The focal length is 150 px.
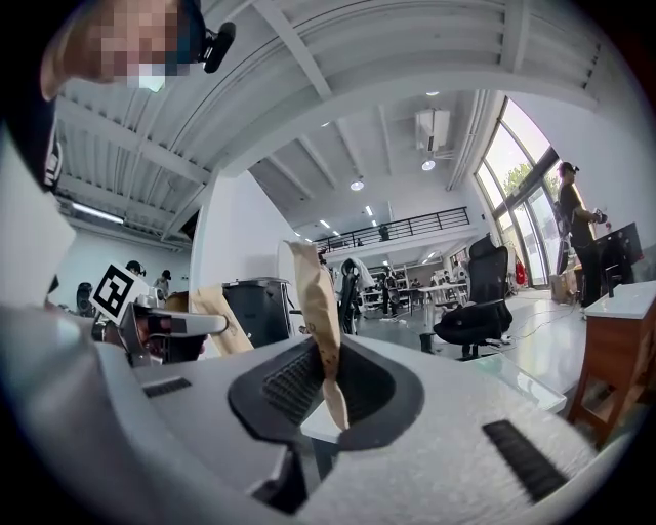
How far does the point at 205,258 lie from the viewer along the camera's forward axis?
1.244m

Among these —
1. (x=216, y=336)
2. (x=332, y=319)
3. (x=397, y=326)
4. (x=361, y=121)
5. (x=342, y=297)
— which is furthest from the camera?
(x=361, y=121)

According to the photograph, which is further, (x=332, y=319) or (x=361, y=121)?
(x=361, y=121)

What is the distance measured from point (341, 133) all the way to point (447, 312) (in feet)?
19.044

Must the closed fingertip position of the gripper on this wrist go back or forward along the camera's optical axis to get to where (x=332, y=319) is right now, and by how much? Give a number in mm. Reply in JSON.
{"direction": "back", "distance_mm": 18}

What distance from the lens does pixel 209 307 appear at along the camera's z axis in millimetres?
183

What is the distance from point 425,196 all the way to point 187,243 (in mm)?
7879

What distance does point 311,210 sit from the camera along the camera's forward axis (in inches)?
304.95

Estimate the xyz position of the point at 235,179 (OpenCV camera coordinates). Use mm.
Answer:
(-1209, -992, 1653)

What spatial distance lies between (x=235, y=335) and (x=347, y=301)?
115.4cm

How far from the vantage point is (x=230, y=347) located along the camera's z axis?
175mm

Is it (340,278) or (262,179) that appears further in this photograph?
(262,179)

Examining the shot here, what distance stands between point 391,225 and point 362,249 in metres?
1.690

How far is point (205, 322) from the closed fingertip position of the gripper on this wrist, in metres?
0.168

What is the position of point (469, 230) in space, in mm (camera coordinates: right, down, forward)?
(5147, -1026, 4491)

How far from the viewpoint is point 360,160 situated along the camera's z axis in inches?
219.00

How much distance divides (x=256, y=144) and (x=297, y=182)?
5.356 meters

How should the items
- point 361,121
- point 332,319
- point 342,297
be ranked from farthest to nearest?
point 361,121 → point 342,297 → point 332,319

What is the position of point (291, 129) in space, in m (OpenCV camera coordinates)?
(-0.365, -1.207, 1.179)

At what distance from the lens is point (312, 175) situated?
20.457 feet

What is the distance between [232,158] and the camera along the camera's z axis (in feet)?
4.655

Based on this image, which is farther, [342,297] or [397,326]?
[397,326]

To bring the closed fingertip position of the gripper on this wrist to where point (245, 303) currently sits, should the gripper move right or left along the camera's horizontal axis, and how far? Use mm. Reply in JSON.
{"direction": "left", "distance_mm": 786}

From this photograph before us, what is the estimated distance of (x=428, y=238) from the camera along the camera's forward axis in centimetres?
527.5

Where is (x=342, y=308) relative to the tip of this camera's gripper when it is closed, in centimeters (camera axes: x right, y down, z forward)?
(11.0, 36.4, 113.5)

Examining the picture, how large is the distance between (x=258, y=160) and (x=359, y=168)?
5581mm

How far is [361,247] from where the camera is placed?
6463 mm
